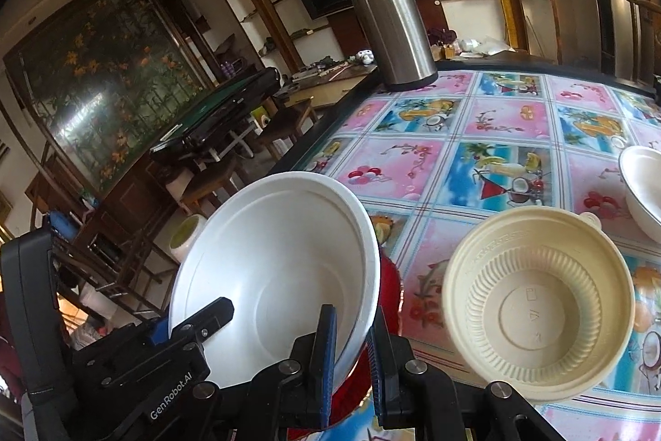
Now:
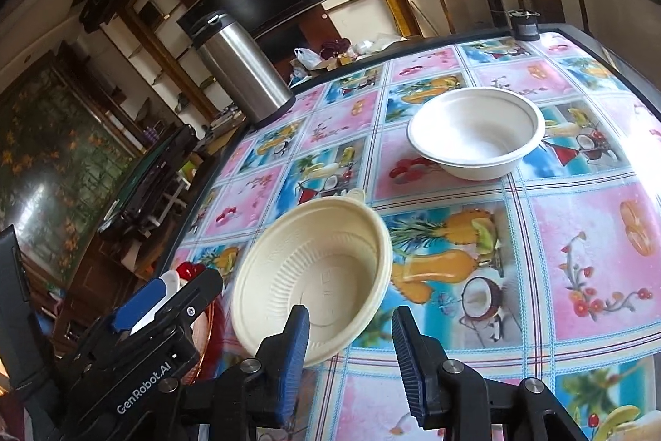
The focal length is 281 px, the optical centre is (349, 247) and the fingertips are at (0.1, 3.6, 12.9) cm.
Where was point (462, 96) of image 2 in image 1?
[649, 154]
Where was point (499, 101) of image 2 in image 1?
out of view
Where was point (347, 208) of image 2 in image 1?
[583, 230]
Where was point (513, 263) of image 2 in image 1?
out of view
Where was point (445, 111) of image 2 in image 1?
[637, 163]
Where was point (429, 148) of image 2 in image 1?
[638, 198]
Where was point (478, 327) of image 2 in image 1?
[649, 376]
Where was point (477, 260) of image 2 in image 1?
[654, 317]
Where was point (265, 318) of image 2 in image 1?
[465, 318]
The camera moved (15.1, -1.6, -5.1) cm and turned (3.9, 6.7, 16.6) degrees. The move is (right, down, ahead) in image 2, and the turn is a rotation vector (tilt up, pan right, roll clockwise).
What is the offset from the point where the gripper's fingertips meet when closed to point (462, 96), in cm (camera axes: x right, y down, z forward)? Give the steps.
Same point in image 1: (649, 154)
Lens distortion: too large to triangulate
Depth: about 25.1 cm
Right of the camera: about 12.1 cm
Down from the camera: about -16.2 cm
Offset = (right, down, depth) - fingertips = (12.1, -16.2, 25.1) - (0.1, 3.6, 12.9) = (12.0, -19.8, 12.2) cm
If I closed now, would that point be between the fingertips? no
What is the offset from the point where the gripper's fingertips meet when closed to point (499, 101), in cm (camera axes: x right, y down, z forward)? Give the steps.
Same point in image 1: out of view, so can't triangulate
Depth: about 23.0 cm
Right of the camera: about 15.5 cm
Down from the camera: about -15.0 cm
Offset = (right, down, depth) - fingertips = (15.5, -15.0, 23.0) - (0.1, 3.6, 12.9) = (15.4, -18.6, 10.1) cm
If I closed now, would that point be between the fingertips? no
